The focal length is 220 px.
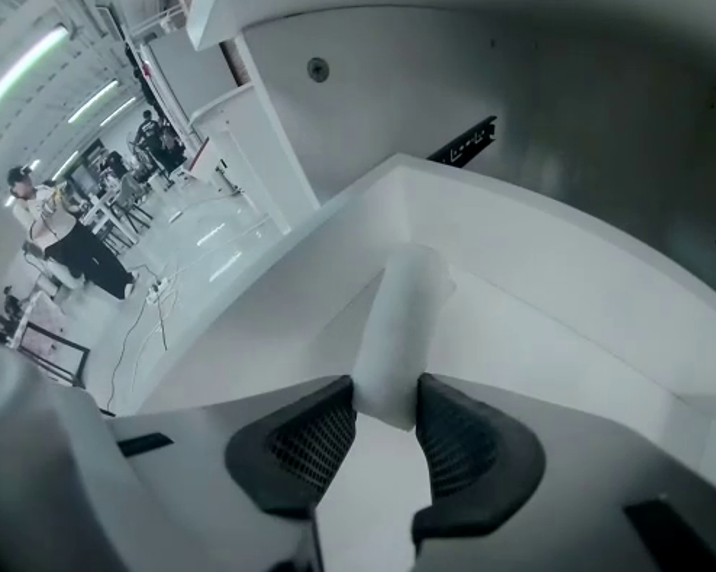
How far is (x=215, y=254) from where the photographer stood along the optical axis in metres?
1.34

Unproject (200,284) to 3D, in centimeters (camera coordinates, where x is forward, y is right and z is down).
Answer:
(120.2, -94.9, 0.8)

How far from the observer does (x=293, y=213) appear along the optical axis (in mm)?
734

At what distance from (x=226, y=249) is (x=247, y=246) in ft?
0.57

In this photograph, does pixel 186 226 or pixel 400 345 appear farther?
pixel 186 226

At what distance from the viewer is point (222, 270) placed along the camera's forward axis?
48.17 inches

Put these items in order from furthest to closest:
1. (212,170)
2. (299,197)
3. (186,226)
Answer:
1. (186,226)
2. (212,170)
3. (299,197)

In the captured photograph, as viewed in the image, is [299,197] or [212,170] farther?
[212,170]

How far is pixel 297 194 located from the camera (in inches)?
27.66

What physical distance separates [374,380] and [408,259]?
60 mm

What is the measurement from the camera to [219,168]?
3.688ft

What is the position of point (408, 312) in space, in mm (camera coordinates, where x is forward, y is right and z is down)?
(100, 23, 12)

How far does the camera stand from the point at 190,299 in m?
1.15

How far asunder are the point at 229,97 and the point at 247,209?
4.181ft

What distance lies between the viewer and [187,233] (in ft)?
5.44

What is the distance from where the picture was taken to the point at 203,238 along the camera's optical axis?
4.954 ft

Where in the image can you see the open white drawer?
[589,299]

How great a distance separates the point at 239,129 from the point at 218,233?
1.23 meters
